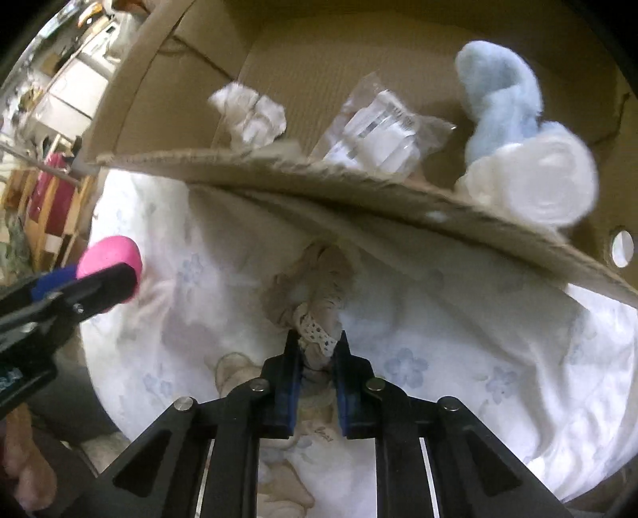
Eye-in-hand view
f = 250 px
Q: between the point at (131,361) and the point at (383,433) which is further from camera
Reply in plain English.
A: the point at (131,361)
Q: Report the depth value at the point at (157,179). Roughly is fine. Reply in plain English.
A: Its depth is about 16 centimeters.
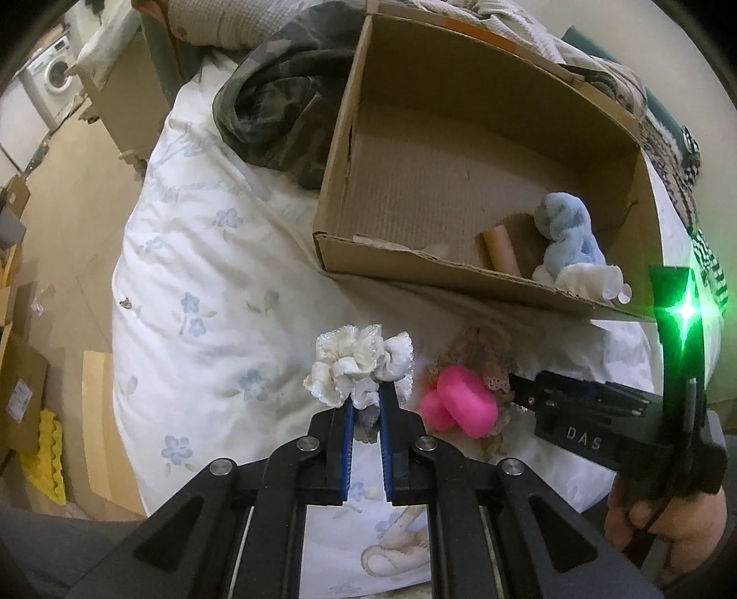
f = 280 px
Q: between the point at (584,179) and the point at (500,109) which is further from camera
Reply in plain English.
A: the point at (584,179)
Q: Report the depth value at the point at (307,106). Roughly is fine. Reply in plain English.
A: Its depth is about 19 centimeters.
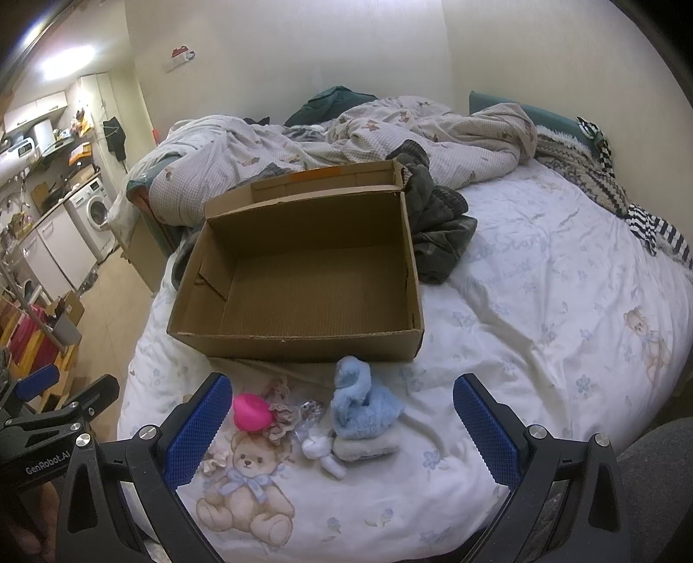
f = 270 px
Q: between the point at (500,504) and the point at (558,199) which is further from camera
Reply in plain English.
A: the point at (558,199)
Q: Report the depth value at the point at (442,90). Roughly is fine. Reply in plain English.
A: Its depth is about 129 centimeters.
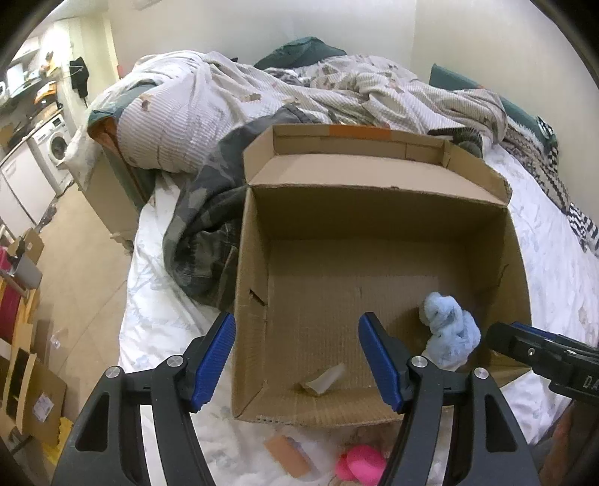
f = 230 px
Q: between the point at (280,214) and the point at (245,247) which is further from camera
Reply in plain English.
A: the point at (280,214)
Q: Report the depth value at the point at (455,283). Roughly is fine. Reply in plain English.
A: Its depth is about 25 centimeters.
